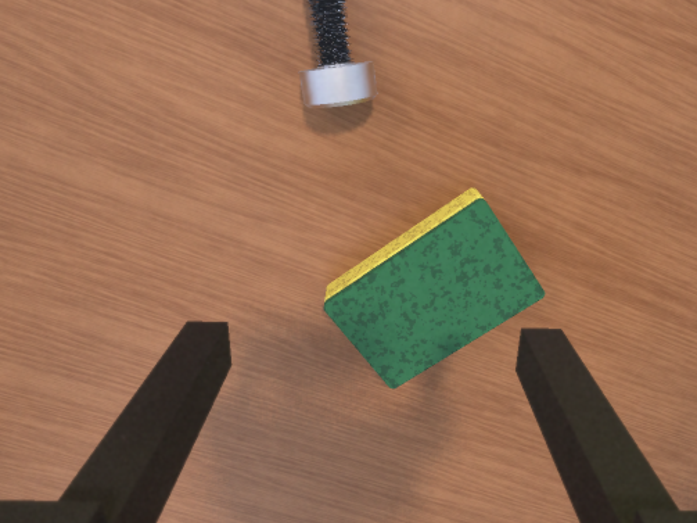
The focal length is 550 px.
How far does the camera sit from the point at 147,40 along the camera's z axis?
23.7cm

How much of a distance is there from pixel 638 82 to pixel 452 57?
0.274ft

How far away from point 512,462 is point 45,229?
0.909 ft

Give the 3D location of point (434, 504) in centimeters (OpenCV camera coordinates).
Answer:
(5.2, 14.7, 32.6)

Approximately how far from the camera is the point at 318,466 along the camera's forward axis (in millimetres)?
317

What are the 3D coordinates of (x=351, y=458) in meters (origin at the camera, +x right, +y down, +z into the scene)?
(0.002, 0.114, 0.315)

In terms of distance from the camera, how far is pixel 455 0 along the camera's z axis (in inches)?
8.95

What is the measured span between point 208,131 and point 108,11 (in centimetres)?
5.9

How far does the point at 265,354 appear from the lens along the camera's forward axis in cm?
29.1

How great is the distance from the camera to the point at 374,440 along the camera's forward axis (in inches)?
12.20

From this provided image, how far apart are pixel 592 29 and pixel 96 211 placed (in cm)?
23.6

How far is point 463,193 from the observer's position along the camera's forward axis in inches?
9.99

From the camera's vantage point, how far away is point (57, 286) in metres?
0.279

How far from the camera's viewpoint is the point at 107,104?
24.7 cm
